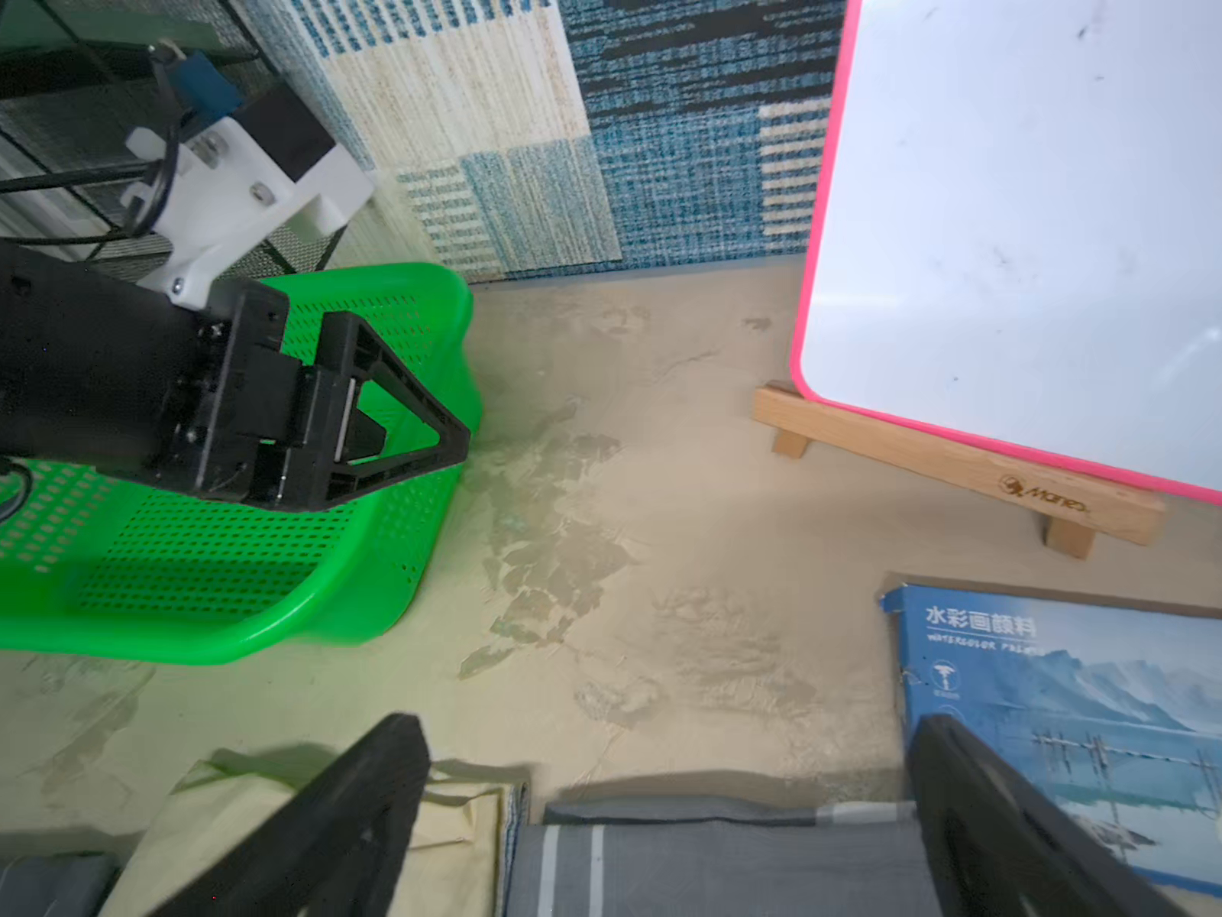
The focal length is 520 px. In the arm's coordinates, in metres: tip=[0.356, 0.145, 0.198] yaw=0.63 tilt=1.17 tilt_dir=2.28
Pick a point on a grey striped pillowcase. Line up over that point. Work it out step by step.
Grey striped pillowcase: pixel (720, 866)
Where the gripper would land: (739, 848)
Offset right in the image ≈ -0.009 m
Offset up in the image ≈ -0.006 m
Image right, in the arm's axes = (cos(yaw), sin(yaw)) = (cos(0.63), sin(0.63)) = (0.808, 0.589)
Image up, in the arm's axes = (-sin(yaw), cos(yaw)) = (-0.589, 0.808)
Move = offset right × image right + offset up × image up = -0.009 × (0.808, 0.589) + (-0.006) × (-0.589, 0.808) = (-0.004, -0.010) m
Target = tip + move = (0.356, 0.145) + (-0.004, -0.010) = (0.352, 0.135) m
Distance to move = √((-0.004)² + (-0.010)²) = 0.011 m
Already lined up (within 0.02 m)? 0.011 < 0.02, so yes
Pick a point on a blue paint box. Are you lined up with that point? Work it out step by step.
Blue paint box: pixel (1133, 715)
Where the gripper would land: (739, 848)
Offset right in the image ≈ 0.170 m
Offset up in the image ≈ 0.042 m
Image right, in the arm's axes = (cos(yaw), sin(yaw)) = (cos(0.63), sin(0.63)) = (0.808, 0.589)
Image up, in the arm's axes = (-sin(yaw), cos(yaw)) = (-0.589, 0.808)
Move = offset right × image right + offset up × image up = 0.170 × (0.808, 0.589) + 0.042 × (-0.589, 0.808) = (0.113, 0.134) m
Target = tip + move = (0.356, 0.145) + (0.113, 0.134) = (0.469, 0.279) m
Distance to move = √(0.113² + 0.134²) = 0.175 m
Lined up (within 0.02 m)? 0.175 ≥ 0.02, so no
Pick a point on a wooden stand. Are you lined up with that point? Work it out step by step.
Wooden stand: pixel (959, 468)
Where the gripper would land: (739, 848)
Offset right in the image ≈ 0.125 m
Offset up in the image ≈ 0.141 m
Image right, in the arm's axes = (cos(yaw), sin(yaw)) = (cos(0.63), sin(0.63)) = (0.808, 0.589)
Image up, in the arm's axes = (-sin(yaw), cos(yaw)) = (-0.589, 0.808)
Move = offset right × image right + offset up × image up = 0.125 × (0.808, 0.589) + 0.141 × (-0.589, 0.808) = (0.018, 0.188) m
Target = tip + move = (0.356, 0.145) + (0.018, 0.188) = (0.374, 0.333) m
Distance to move = √(0.018² + 0.188²) = 0.189 m
Lined up (within 0.02 m)? 0.189 ≥ 0.02, so no
